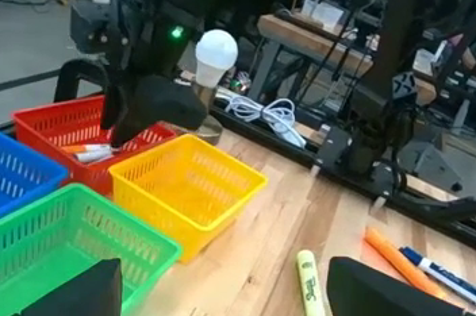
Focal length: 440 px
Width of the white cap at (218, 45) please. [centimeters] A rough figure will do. roughly 5cm
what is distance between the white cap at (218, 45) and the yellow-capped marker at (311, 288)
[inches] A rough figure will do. roughly 14in
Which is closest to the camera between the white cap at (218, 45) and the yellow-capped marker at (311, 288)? the yellow-capped marker
